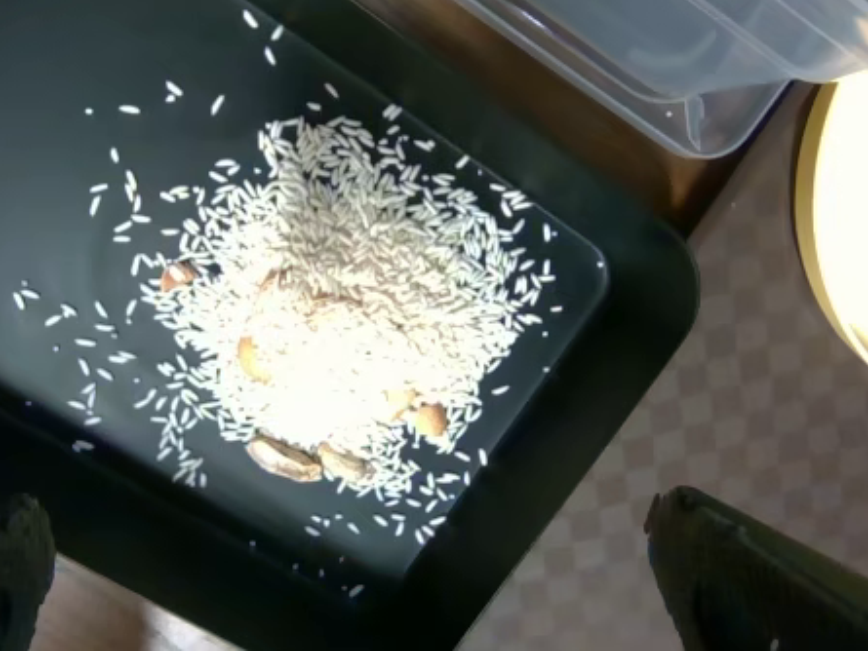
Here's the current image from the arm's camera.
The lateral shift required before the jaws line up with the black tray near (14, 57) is 107mm to the left.
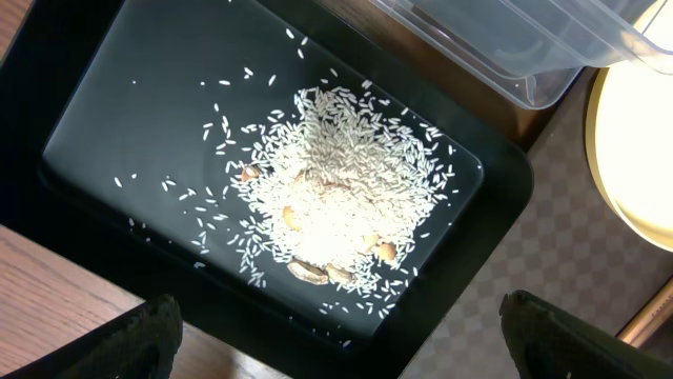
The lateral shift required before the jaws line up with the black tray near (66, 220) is 163mm to the left.
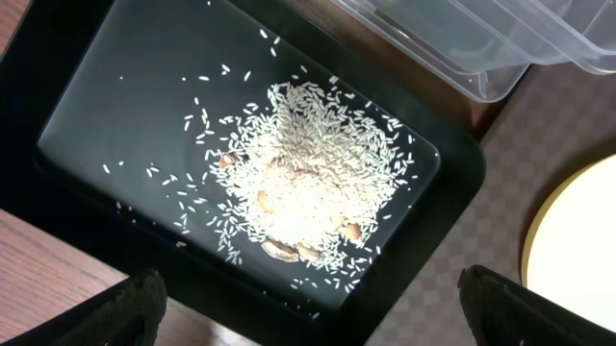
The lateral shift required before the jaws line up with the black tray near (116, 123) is 131mm to the left.
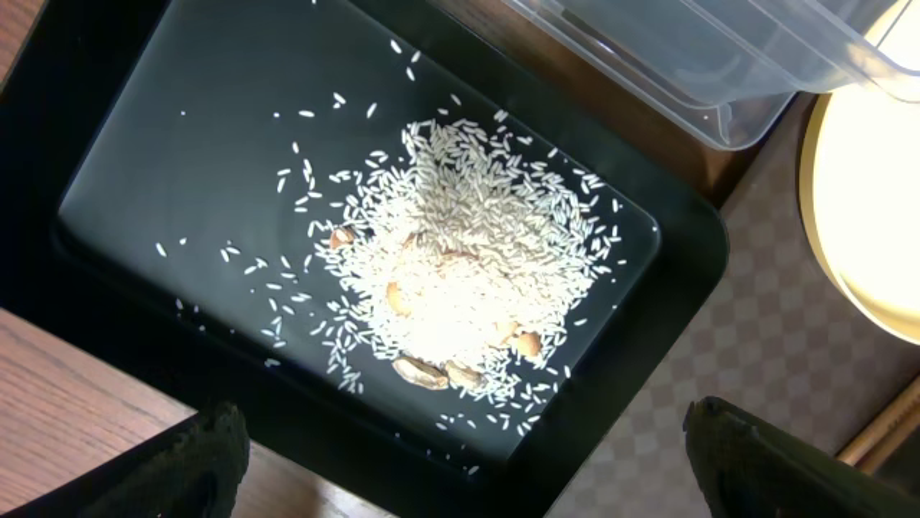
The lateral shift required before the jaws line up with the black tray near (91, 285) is 170mm to the left.
